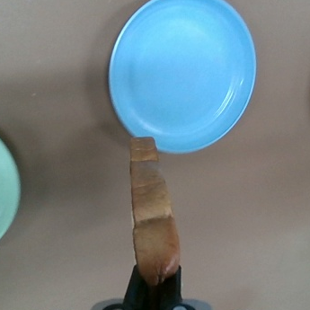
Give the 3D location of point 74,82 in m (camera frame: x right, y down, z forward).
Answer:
(-0.094, -0.085, 0.412)

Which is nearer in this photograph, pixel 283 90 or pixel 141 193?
pixel 141 193

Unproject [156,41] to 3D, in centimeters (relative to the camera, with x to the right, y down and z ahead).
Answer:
(0.3, -13.8, 42.4)

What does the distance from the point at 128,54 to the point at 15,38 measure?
12.1 centimetres

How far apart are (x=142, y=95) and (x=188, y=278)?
12.72 inches

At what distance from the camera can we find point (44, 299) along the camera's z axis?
1.623ft

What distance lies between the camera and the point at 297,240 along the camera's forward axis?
65.4cm

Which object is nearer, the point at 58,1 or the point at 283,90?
the point at 58,1

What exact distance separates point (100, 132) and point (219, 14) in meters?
0.213

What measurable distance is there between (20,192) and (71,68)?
0.530 feet

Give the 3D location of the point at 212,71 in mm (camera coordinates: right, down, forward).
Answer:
(78, -112, 462)

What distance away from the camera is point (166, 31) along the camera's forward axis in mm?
424

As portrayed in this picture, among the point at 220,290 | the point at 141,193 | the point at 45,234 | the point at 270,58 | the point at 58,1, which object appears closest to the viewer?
the point at 141,193

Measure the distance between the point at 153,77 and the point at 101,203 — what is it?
18.2cm

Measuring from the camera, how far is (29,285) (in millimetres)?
479

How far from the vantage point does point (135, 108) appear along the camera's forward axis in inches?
17.17

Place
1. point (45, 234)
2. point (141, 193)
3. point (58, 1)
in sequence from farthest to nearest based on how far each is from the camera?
point (45, 234) > point (58, 1) > point (141, 193)

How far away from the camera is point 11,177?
1.340 feet

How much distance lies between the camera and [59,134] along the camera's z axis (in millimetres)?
426

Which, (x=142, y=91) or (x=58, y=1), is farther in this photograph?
(x=142, y=91)

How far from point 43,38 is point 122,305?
1.108 ft

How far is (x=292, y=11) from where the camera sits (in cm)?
48.6

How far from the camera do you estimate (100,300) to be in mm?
530
